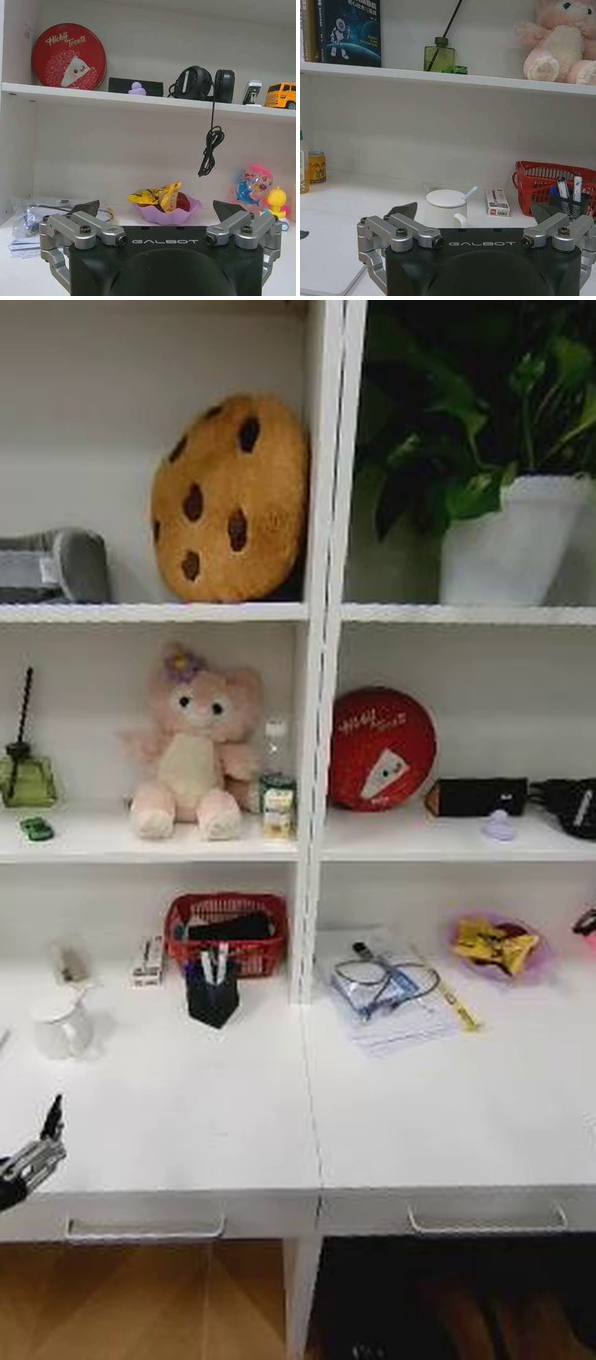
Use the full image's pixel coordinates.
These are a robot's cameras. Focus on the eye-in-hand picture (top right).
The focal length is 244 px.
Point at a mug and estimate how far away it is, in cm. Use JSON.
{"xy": [445, 206], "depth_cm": 45.9}
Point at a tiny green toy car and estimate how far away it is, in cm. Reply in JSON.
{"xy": [455, 69], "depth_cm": 56.1}
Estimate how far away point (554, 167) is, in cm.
77.4
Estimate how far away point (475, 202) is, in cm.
71.3
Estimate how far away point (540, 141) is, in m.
0.772
